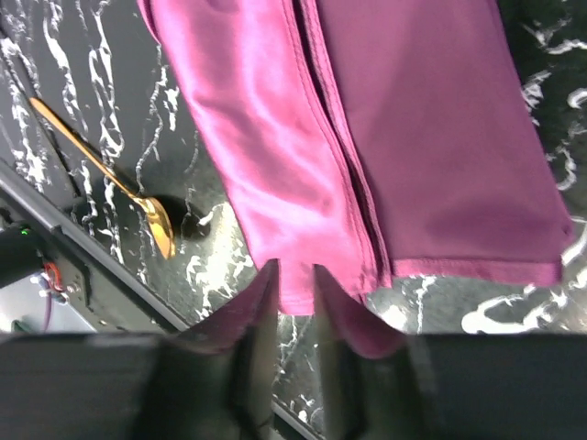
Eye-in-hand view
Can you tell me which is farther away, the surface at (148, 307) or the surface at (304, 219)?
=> the surface at (148, 307)
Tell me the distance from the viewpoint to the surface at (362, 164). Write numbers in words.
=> seventeen centimetres
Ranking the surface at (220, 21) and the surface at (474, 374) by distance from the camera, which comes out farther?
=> the surface at (220, 21)
